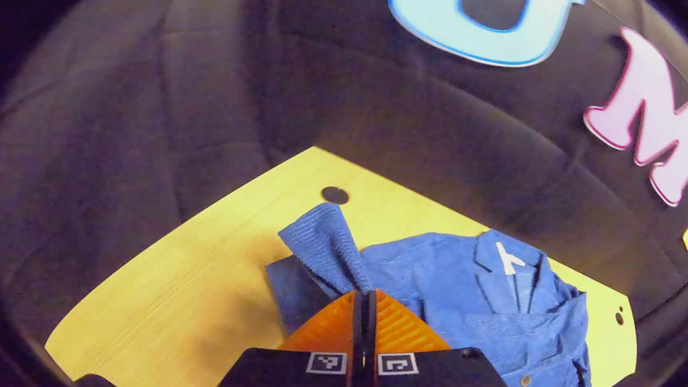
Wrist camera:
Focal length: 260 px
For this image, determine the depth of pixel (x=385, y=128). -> The depth is 15.9 inches.
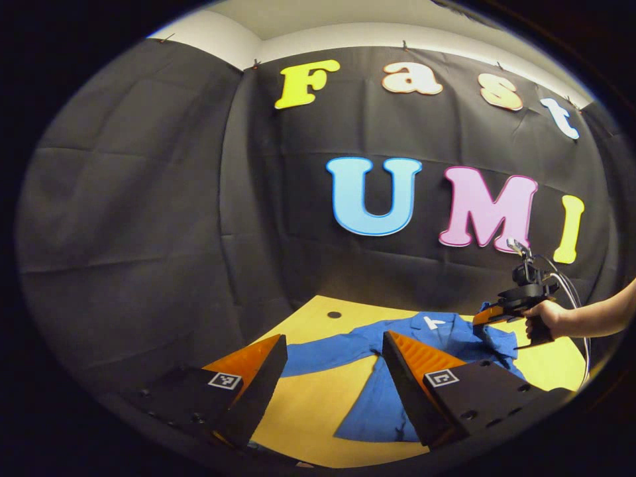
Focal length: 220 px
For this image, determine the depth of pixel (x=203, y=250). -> The depth is 26.6 inches.
